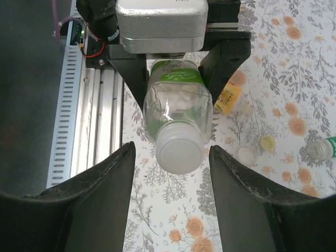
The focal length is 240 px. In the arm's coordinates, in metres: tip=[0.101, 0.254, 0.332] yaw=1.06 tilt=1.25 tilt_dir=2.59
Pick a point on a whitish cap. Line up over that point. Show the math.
Whitish cap: at (179, 156)
Where the gripper would land: (171, 149)
Error right in the picture ≈ 0.005 m
Error up in the picture ≈ -0.003 m
Picture right, in the arm's axes = (cos(yaw), sin(yaw)) = (cos(1.06), sin(1.06)) = (0.489, 0.872)
Picture up, in the arm's axes = (-sin(yaw), cos(yaw)) = (-0.872, 0.489)
Move = error right × picture right + error up × picture up = 0.005 × (0.489, 0.872) + (-0.003) × (-0.872, 0.489) = (0.005, 0.003) m
Goal = tip + move = (0.101, 0.254) + (0.005, 0.003) = (0.106, 0.257) m
Distance to move = √(0.005² + 0.003²) = 0.006 m
Lined up to begin with (within 0.02 m)? 0.006 < 0.02, so yes
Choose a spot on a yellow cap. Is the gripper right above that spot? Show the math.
Yellow cap: at (268, 142)
Where the gripper would land: (171, 149)
Error right in the picture ≈ 0.237 m
Error up in the picture ≈ 0.105 m
Picture right, in the arm's axes = (cos(yaw), sin(yaw)) = (cos(1.06), sin(1.06)) = (0.489, 0.872)
Picture up, in the arm's axes = (-sin(yaw), cos(yaw)) = (-0.872, 0.489)
Move = error right × picture right + error up × picture up = 0.237 × (0.489, 0.872) + 0.105 × (-0.872, 0.489) = (0.024, 0.258) m
Goal = tip + move = (0.101, 0.254) + (0.024, 0.258) = (0.125, 0.512) m
Distance to move = √(0.024² + 0.258²) = 0.259 m
Lined up (within 0.02 m)? 0.259 ≥ 0.02, so no
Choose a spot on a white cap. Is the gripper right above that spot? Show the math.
White cap: at (245, 153)
Where the gripper would land: (171, 149)
Error right in the picture ≈ 0.185 m
Error up in the picture ≈ 0.082 m
Picture right, in the arm's axes = (cos(yaw), sin(yaw)) = (cos(1.06), sin(1.06)) = (0.489, 0.872)
Picture up, in the arm's axes = (-sin(yaw), cos(yaw)) = (-0.872, 0.489)
Move = error right × picture right + error up × picture up = 0.185 × (0.489, 0.872) + 0.082 × (-0.872, 0.489) = (0.019, 0.201) m
Goal = tip + move = (0.101, 0.254) + (0.019, 0.201) = (0.120, 0.455) m
Distance to move = √(0.019² + 0.201²) = 0.202 m
Lined up (within 0.02 m)? 0.202 ≥ 0.02, so no
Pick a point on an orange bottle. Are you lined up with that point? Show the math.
Orange bottle: at (228, 98)
Where the gripper would land: (171, 149)
Error right in the picture ≈ 0.136 m
Error up in the picture ≈ 0.174 m
Picture right, in the arm's axes = (cos(yaw), sin(yaw)) = (cos(1.06), sin(1.06)) = (0.489, 0.872)
Picture up, in the arm's axes = (-sin(yaw), cos(yaw)) = (-0.872, 0.489)
Move = error right × picture right + error up × picture up = 0.136 × (0.489, 0.872) + 0.174 × (-0.872, 0.489) = (-0.085, 0.204) m
Goal = tip + move = (0.101, 0.254) + (-0.085, 0.204) = (0.016, 0.458) m
Distance to move = √((-0.085)² + 0.204²) = 0.221 m
Lined up (within 0.02 m)? 0.221 ≥ 0.02, so no
